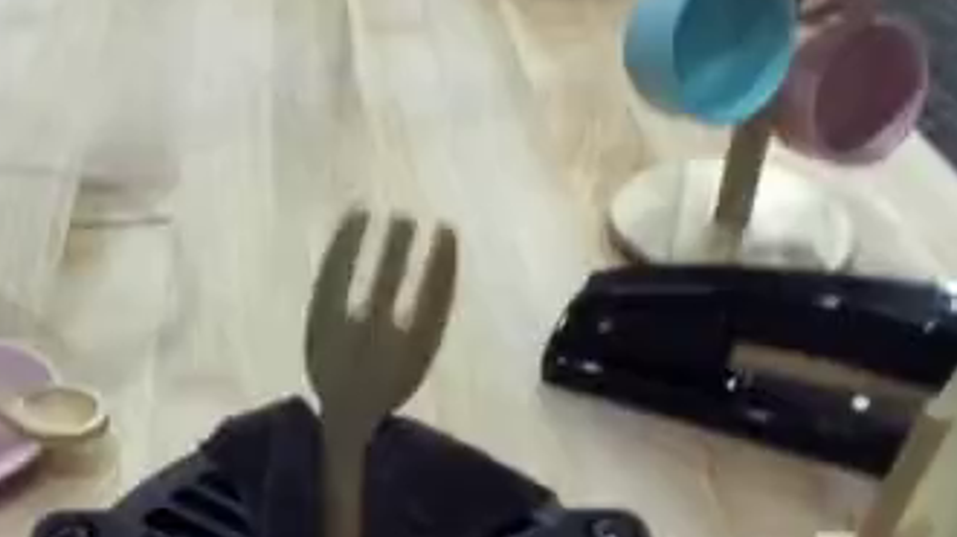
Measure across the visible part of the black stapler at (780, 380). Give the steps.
Actual size ≈ 5.9 cm
Edge pixels: (776, 444), (788, 270)
Size in the image = √((788 - 776)² + (444 - 270)²) = 174 px
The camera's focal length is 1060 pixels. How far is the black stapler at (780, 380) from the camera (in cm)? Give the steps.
Depth = focal length × actual size / size in the image = 1060 × 5.9 / 174 = 35.9 cm
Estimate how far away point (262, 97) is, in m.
0.558
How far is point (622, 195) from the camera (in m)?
0.462
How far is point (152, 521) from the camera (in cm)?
14.8
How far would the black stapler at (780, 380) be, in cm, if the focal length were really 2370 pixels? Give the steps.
Depth = focal length × actual size / size in the image = 2370 × 5.9 / 174 = 80.4 cm
